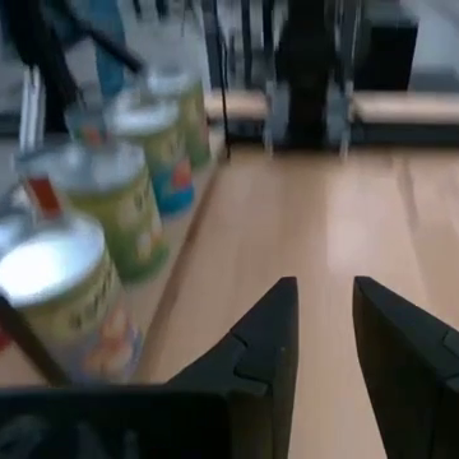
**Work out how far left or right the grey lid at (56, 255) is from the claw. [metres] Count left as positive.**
0.142

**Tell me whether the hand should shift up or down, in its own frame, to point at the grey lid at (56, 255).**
down

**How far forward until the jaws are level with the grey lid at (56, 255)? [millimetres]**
115

